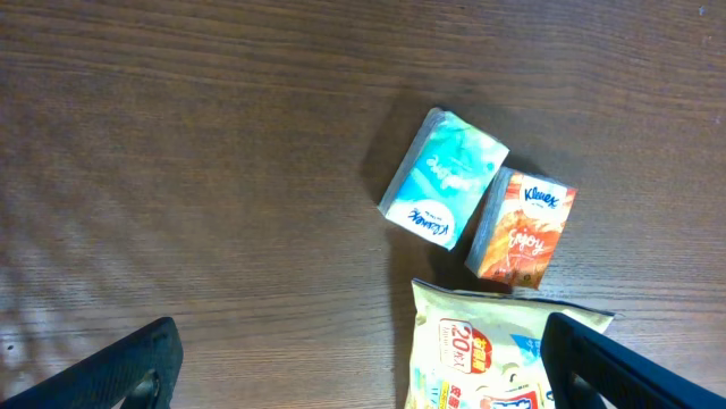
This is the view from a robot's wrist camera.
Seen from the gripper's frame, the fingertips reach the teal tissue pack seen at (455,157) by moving 5.6 cm to the right, 0.0 cm up and 14.2 cm forward.
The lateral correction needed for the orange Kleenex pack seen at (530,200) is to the right.
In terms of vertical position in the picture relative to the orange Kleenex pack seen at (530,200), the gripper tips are further down.
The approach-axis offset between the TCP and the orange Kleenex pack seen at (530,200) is 14.3 cm.
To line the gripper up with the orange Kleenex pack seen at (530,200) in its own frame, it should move 10.7 cm to the right and 2.9 cm down.
